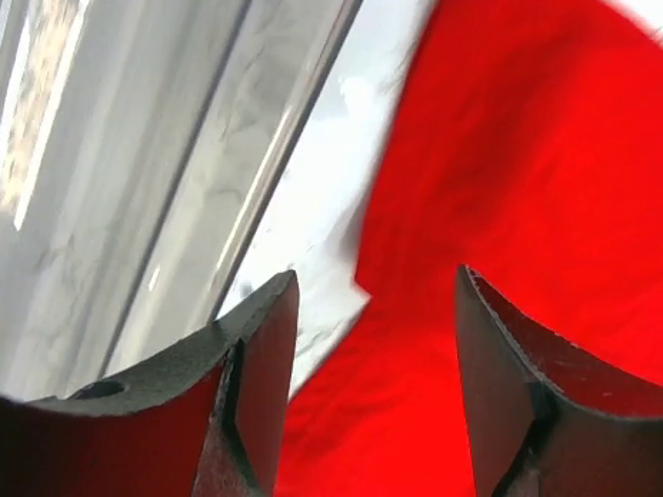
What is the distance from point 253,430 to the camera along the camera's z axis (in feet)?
0.324

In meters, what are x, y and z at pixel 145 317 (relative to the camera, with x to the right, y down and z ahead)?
(-0.070, 0.026, 0.219)

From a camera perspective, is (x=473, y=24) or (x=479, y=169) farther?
(x=479, y=169)

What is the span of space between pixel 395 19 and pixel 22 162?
4.92 inches

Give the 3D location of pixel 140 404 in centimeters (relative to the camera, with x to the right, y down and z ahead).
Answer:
(-2.2, 1.8, 6.7)

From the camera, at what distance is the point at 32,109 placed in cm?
17.1

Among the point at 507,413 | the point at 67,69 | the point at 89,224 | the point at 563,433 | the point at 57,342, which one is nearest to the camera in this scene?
the point at 563,433

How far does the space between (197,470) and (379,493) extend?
0.260m

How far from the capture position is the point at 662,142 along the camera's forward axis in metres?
0.223

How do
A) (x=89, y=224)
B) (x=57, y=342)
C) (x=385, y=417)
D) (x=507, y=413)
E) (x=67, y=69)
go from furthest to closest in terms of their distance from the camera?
(x=385, y=417) → (x=57, y=342) → (x=89, y=224) → (x=67, y=69) → (x=507, y=413)

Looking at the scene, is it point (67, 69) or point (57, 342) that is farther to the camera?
point (57, 342)

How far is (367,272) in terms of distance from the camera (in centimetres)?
22.9

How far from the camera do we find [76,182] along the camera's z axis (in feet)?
0.607

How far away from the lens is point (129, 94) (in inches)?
6.83

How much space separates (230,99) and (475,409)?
0.121m

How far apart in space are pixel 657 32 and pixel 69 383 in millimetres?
264

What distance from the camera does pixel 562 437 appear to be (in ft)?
0.198

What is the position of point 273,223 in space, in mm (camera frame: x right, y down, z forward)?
(-21, -9, 208)

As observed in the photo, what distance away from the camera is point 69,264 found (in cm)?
20.0

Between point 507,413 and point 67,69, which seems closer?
point 507,413

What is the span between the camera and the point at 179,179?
7.55 inches

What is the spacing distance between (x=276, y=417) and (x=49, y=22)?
12.6 cm

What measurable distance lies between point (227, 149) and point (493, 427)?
0.423 feet
